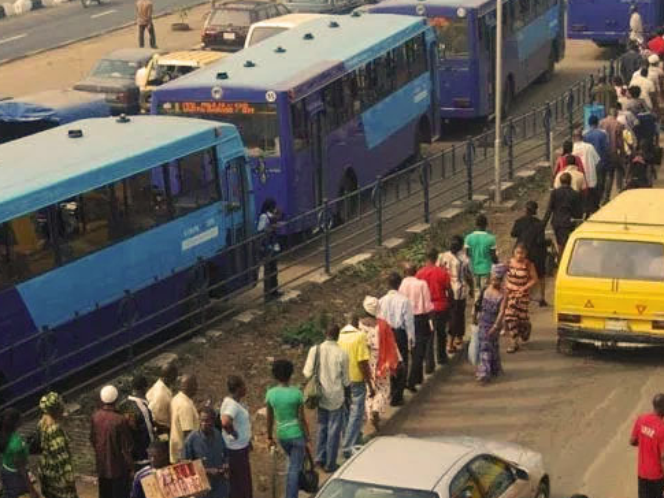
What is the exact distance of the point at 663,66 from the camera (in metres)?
36.2

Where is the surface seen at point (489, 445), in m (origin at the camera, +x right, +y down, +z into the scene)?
(1.40, 1.75, 16.31)

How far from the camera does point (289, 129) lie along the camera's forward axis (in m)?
26.7

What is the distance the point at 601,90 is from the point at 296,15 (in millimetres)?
7657

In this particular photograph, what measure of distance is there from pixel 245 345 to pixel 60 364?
10.1 feet

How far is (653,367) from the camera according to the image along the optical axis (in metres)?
22.1

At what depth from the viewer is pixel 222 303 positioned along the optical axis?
24.8 metres

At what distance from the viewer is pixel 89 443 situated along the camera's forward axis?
1949cm

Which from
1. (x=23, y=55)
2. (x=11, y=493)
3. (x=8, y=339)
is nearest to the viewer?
(x=11, y=493)

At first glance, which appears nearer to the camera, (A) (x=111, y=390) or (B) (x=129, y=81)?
(A) (x=111, y=390)

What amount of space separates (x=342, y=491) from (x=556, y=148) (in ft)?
68.5

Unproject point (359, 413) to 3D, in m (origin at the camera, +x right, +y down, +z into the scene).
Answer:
(0.27, 1.64, 18.16)

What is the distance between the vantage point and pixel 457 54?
35.6 meters

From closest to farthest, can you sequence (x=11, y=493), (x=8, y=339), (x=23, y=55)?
(x=11, y=493)
(x=8, y=339)
(x=23, y=55)

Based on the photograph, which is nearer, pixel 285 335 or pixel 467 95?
pixel 285 335

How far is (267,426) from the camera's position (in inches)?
716

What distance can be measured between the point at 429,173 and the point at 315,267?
11.4 feet

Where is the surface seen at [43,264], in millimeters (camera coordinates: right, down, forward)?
(-3243, 176, 20284)

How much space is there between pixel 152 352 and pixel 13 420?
6611 mm

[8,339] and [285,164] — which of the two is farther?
[285,164]

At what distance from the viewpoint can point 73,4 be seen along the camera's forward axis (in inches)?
2391

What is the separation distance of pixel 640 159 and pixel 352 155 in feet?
14.9

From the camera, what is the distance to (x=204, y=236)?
2373 centimetres
